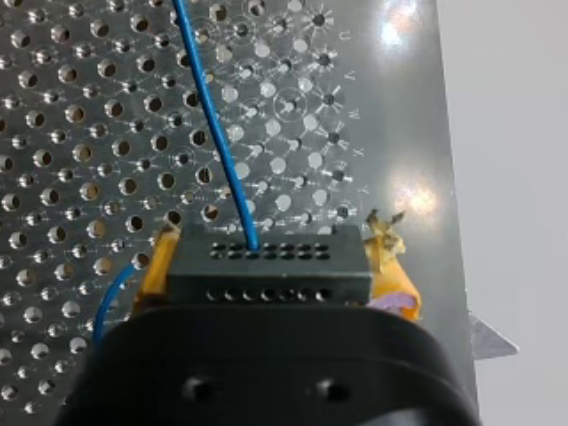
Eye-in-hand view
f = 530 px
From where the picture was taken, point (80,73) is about 281 mm away.
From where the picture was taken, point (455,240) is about 310 mm away.
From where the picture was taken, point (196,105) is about 289 mm away.
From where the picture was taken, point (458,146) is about 315 mm away.
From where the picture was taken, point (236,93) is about 292 mm away.
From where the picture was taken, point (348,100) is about 298 mm away.
